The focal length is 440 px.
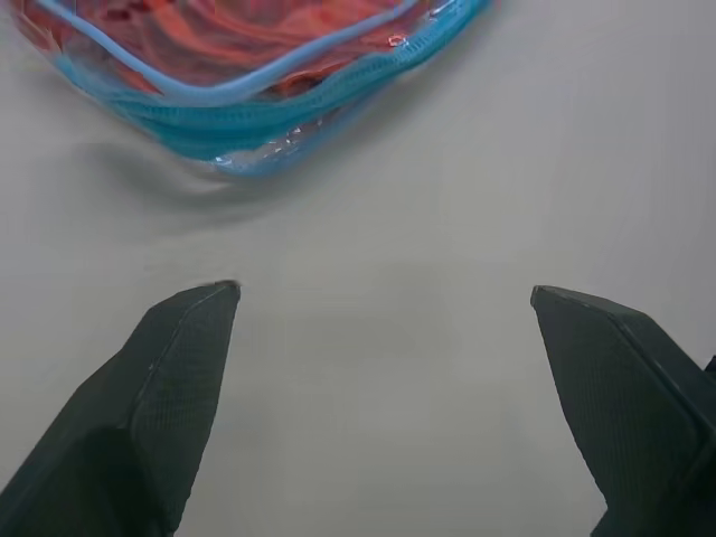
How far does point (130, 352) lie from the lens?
0.214ft

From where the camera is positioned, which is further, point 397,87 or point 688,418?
point 397,87

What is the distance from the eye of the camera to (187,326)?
72 millimetres

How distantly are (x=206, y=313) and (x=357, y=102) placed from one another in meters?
0.129

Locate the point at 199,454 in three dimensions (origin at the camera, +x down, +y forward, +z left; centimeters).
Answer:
(3.1, 7.3, 2.7)

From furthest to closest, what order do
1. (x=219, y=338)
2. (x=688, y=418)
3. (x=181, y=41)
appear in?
(x=181, y=41) > (x=219, y=338) > (x=688, y=418)

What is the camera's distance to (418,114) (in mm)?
187

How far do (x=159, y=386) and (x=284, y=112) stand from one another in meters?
0.115

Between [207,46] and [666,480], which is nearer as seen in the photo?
[666,480]

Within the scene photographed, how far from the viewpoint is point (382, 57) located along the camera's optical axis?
6.42 inches

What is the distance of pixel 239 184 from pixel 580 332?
136 millimetres

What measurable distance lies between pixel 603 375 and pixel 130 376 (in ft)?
0.242

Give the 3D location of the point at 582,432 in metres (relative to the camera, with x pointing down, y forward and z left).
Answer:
(0.029, 0.078, -0.040)

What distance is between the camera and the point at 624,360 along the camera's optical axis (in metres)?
0.069

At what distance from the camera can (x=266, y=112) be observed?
149 millimetres

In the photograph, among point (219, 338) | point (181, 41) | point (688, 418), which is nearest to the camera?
point (688, 418)

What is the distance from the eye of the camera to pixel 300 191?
6.80 inches

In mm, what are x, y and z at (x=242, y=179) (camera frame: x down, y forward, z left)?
(-36, 176, 46)

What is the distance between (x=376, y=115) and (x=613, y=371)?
14.7 cm

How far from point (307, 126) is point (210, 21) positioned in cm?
5.2

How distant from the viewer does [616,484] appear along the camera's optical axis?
6.8cm

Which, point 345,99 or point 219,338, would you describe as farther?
point 345,99

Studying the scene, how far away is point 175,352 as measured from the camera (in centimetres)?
6.7
